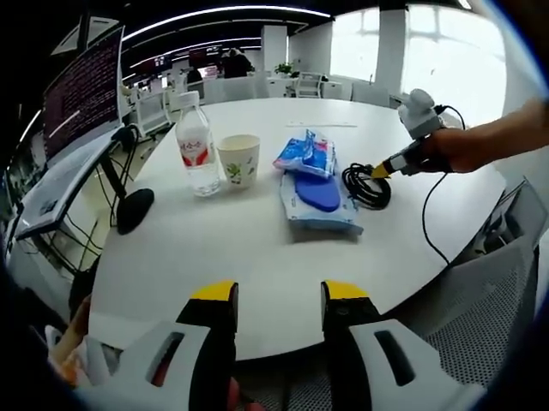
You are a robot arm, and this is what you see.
Operator: Which way must the stand @ (135, 211) move to reach the blue snack pack @ (305, 154), left or right?
Options: right | left
Robot: right
Operator: Considering only width, is the paper cup @ (238, 159) narrow enough to pass between fingers opened to 5 centimeters?
Options: No | Yes
Robot: No
Operator: Taking the stand @ (135, 211) as the fixed target, in which direction, right or left, must the flat blue wipes pack @ (316, 195) travel within the frame?
Options: left | right
Robot: left
Operator: Which direction, right or left, gets the stand @ (135, 211) over to the paper cup @ (238, 159)?
Options: right | left
Robot: right
